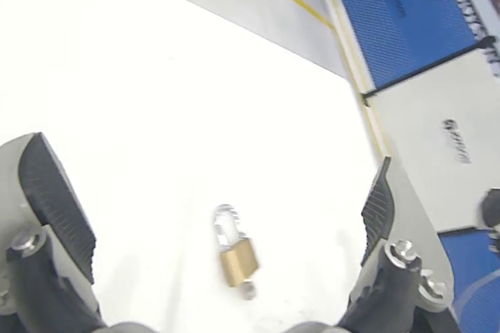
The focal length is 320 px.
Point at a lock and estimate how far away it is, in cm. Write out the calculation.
Position in the image: (239, 260)
Endpoints: (222, 204), (250, 298)
Size in pixels = √((250 - 222)² + (298 - 204)²) = 98 px
Real size ≈ 9.8 cm
Depth = focal length · real size / size in pixels = 320 · 9.8 / 98 = 32.0 cm
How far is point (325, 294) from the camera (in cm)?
42.3
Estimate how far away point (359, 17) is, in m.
3.131
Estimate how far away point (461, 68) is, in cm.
258.5
